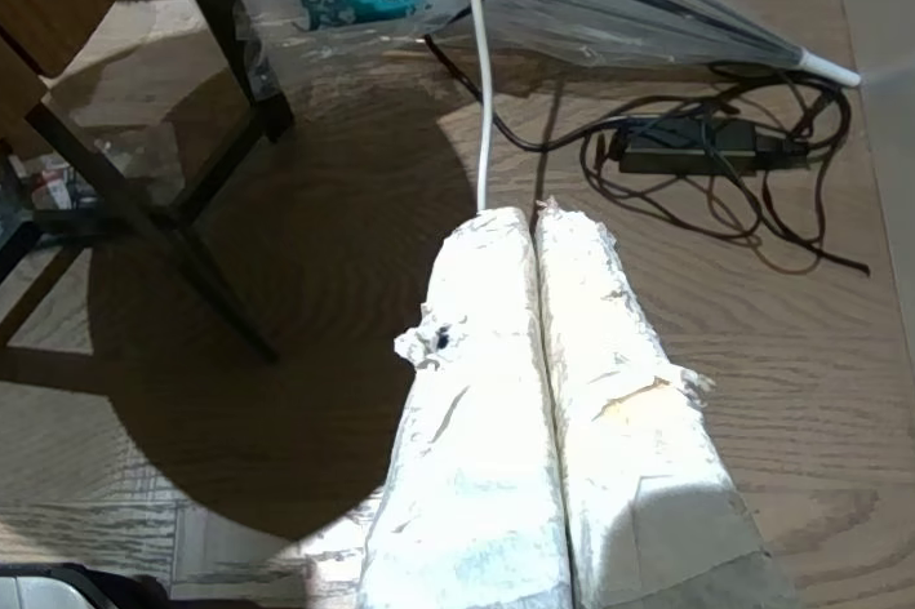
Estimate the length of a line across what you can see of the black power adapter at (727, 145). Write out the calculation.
Actual size ≈ 16.8 cm
Opposite edges: (612, 145), (807, 145)
Size in the image = 807 - 612 = 195 px
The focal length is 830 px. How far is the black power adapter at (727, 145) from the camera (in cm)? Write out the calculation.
Depth = focal length × actual size / size in the image = 830 × 16.8 / 195 = 71.5 cm
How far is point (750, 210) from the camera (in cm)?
69.5
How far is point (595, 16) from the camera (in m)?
0.690
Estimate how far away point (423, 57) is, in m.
0.759
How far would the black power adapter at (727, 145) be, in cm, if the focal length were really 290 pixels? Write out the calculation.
Depth = focal length × actual size / size in the image = 290 × 16.8 / 195 = 25.0 cm
